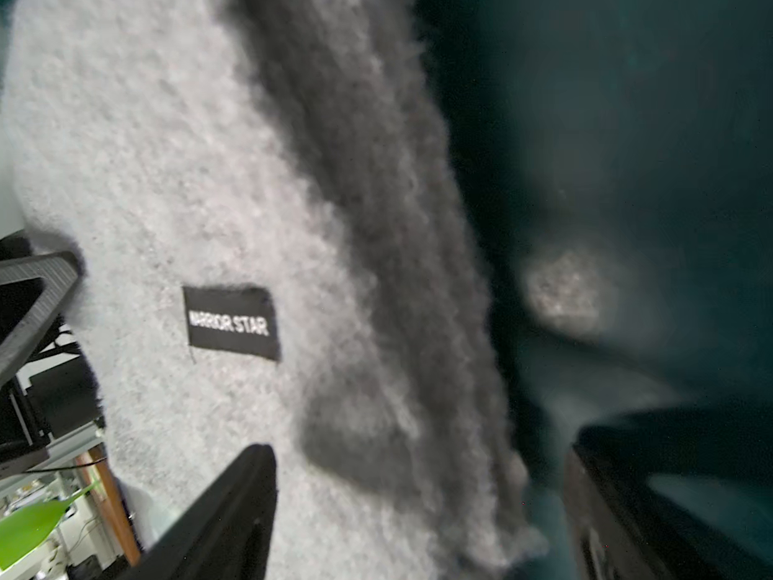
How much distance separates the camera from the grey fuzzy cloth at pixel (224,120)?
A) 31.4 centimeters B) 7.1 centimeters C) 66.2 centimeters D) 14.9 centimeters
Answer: B
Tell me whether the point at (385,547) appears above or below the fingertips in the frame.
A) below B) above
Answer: A
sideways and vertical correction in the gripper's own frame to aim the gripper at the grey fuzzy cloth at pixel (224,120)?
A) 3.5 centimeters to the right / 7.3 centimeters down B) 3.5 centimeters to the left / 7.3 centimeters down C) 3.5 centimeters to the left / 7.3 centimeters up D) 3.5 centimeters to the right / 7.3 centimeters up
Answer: C
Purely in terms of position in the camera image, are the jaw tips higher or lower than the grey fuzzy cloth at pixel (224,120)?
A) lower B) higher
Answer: A
